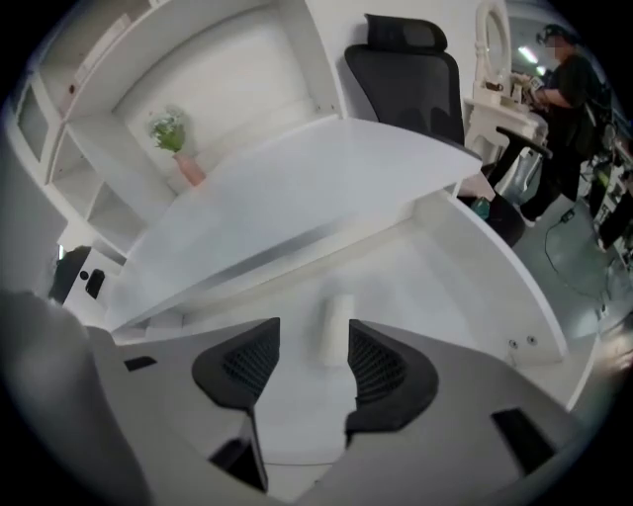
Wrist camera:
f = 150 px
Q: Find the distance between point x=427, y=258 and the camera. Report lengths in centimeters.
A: 18.2 cm
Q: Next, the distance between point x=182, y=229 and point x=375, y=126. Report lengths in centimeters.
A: 43.7 cm
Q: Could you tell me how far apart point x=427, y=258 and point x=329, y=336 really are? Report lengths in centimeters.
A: 17.0 cm
